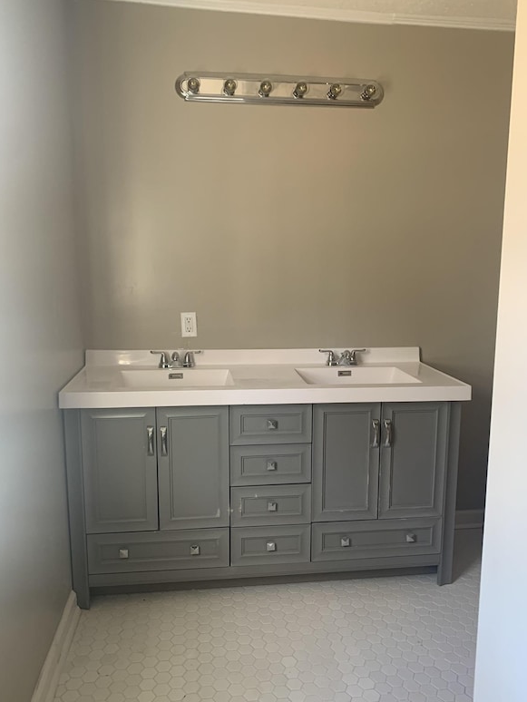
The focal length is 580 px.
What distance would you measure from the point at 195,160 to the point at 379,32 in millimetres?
1023

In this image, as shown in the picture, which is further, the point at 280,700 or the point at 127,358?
the point at 127,358

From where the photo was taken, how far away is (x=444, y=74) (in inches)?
107

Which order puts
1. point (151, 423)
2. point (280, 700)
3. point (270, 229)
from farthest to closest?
point (270, 229), point (151, 423), point (280, 700)

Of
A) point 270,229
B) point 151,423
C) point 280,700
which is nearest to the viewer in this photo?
point 280,700

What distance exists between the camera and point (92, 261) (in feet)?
8.60

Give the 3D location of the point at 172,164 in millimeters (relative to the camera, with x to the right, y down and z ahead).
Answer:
(-405, -833, 2618)

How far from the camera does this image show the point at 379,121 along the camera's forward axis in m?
2.71

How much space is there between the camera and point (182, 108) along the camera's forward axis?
102 inches

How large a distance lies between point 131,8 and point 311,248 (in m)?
1.28

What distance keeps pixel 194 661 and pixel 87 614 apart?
54 centimetres

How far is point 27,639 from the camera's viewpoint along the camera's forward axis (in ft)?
5.51

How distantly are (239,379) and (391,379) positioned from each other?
0.76 metres

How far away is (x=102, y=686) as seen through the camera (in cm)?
191

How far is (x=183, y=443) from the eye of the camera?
2325 millimetres

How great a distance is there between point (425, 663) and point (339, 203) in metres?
1.93

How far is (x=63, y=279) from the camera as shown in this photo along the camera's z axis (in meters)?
2.31

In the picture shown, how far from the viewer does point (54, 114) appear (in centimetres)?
226

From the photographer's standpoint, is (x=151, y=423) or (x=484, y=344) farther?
(x=484, y=344)

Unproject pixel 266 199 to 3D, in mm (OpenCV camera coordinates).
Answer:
(13, -699, 2690)

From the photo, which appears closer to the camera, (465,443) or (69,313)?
(69,313)

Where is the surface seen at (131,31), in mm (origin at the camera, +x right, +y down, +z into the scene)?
(-566, -1367, 2511)

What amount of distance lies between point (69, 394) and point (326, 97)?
172 cm
